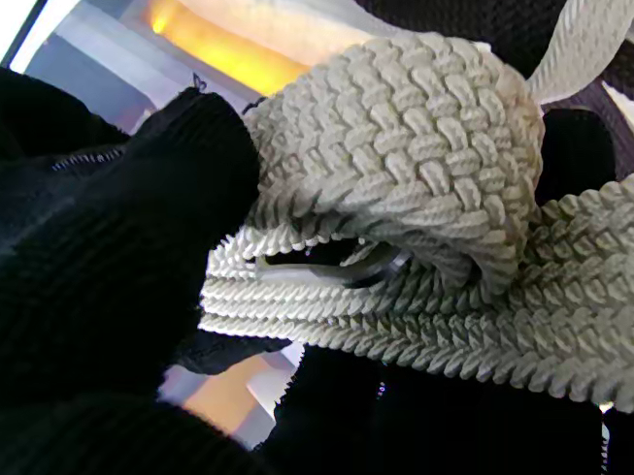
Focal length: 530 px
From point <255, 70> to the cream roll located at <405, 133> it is 26.9 inches.
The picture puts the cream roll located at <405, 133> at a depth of 3.5 inches.
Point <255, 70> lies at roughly 28.8 inches from the camera.
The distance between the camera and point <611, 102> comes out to 10.0 inches.
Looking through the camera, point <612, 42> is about 6.0 inches away.
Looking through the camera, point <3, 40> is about 36.7 inches away.
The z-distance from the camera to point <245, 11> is 24.0 inches.
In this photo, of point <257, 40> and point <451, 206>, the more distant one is point <257, 40>.
